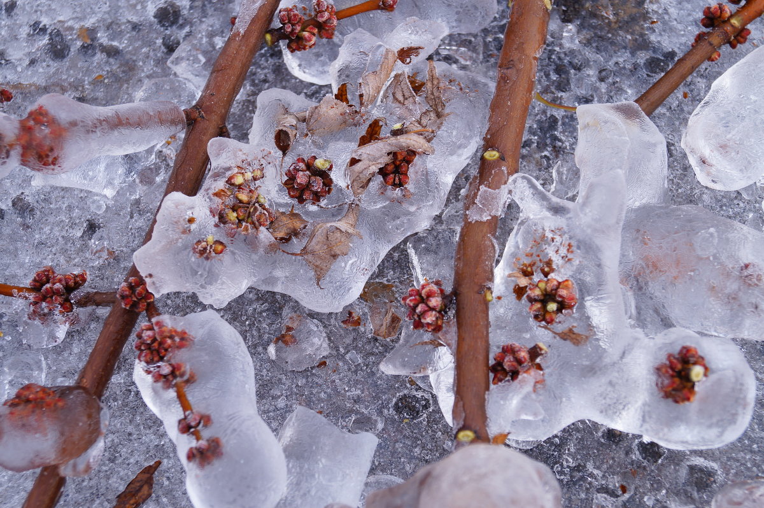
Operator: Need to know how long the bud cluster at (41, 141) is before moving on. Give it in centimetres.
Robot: 1.4
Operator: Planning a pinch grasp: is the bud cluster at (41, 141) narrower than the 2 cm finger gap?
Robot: yes
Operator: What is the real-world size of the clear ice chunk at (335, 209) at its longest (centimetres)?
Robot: 9.3
